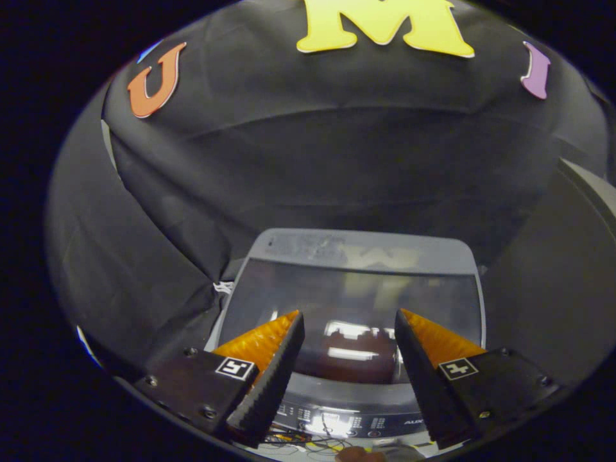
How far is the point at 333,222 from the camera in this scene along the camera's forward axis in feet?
2.206

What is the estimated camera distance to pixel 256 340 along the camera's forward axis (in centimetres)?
10.6

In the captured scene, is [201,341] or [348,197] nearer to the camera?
[348,197]

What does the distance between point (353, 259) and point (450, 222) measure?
1.689 feet

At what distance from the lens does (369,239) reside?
26.8 centimetres

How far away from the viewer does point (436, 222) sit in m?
0.582

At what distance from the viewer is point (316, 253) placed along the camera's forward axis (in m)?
0.280

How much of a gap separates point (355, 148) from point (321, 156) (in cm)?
8.7

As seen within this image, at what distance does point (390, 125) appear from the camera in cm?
37.4

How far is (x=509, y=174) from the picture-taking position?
354 millimetres

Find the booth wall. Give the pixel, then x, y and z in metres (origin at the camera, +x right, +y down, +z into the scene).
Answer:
(322, 160), at (0.030, -0.202, 0.492)

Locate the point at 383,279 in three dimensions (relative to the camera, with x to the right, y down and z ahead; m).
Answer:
(0.092, 0.070, 0.239)

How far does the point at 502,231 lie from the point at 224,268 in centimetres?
130.6

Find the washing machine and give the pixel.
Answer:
[356, 253]

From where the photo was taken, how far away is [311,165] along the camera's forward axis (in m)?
0.511

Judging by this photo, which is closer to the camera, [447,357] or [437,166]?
[447,357]

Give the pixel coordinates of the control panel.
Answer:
(347, 420)

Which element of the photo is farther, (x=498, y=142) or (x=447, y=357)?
(x=498, y=142)

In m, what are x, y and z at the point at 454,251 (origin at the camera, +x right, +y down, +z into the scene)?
(0.193, 0.031, 0.224)

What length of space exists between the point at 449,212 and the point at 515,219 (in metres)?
0.321
